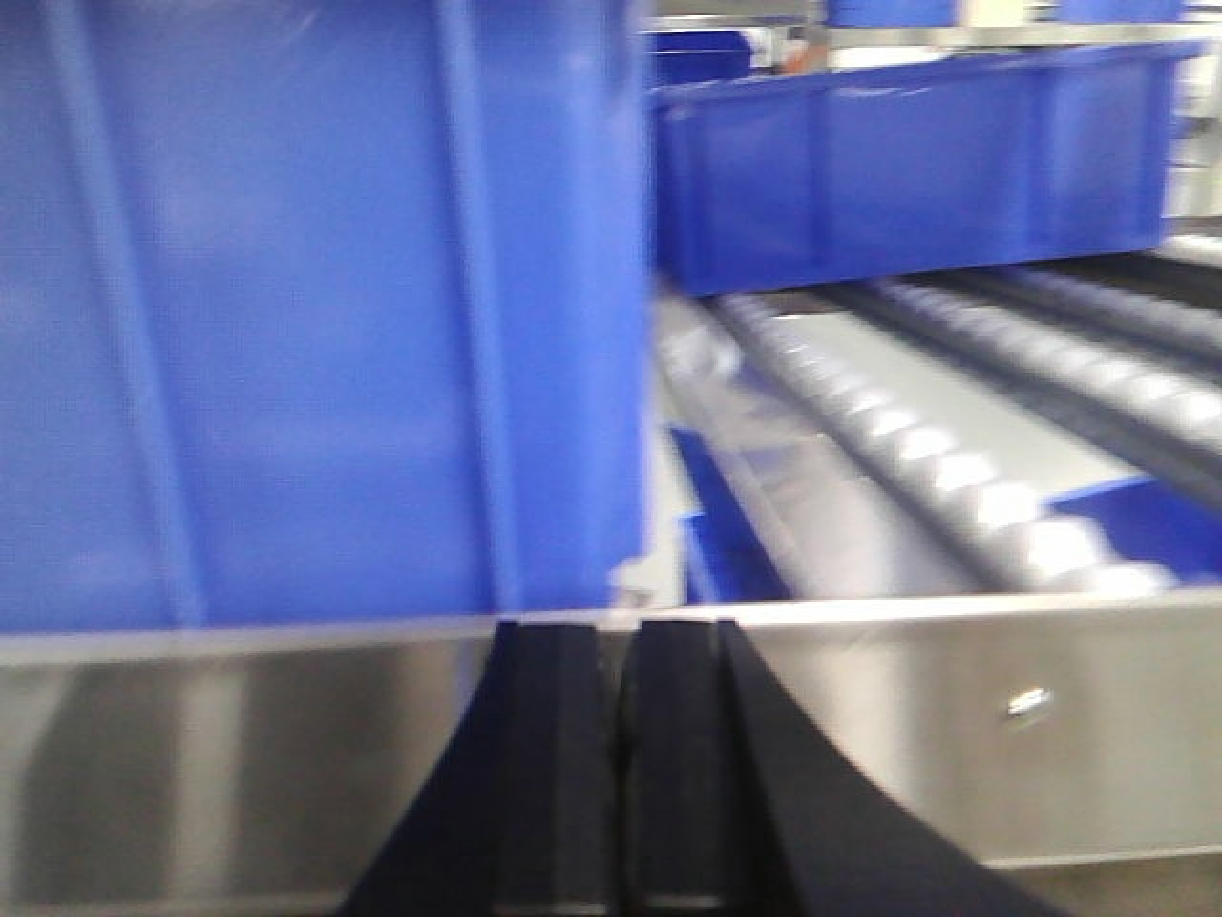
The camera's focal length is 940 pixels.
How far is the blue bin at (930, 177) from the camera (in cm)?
75.4
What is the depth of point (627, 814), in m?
0.081
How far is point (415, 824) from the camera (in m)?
0.077
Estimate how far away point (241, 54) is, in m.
0.179
